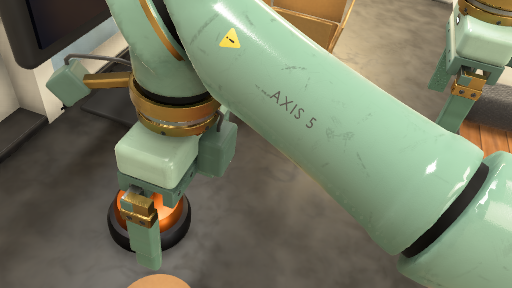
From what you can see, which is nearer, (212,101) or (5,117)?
(212,101)

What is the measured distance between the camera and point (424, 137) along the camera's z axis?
18.9 centimetres

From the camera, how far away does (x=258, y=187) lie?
588mm

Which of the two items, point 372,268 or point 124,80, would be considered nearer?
point 124,80

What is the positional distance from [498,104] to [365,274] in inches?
69.49

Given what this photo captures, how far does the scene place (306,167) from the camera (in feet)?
0.697

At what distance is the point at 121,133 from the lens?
0.636 meters

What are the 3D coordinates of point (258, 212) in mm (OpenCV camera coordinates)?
(3, 94, 556)

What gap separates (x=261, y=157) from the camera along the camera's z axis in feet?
2.078

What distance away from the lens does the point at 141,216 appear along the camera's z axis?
0.983 ft

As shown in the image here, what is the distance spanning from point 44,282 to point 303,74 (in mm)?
405

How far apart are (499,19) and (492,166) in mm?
253

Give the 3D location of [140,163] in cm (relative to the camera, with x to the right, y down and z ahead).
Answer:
(-8.0, 1.4, 28.2)

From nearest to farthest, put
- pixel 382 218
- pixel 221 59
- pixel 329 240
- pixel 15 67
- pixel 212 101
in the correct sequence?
pixel 382 218 < pixel 221 59 < pixel 212 101 < pixel 329 240 < pixel 15 67

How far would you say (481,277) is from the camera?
0.570 feet

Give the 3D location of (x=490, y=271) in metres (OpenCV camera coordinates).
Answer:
(0.099, 0.054, 0.171)

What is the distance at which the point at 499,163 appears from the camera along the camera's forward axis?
0.185 meters

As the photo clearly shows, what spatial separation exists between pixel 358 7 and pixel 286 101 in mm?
985

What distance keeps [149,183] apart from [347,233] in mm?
334

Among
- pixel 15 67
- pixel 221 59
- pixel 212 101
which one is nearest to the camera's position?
pixel 221 59

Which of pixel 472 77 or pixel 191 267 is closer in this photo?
pixel 472 77

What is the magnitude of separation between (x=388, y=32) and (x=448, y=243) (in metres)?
0.920

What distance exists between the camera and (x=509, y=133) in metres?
2.007
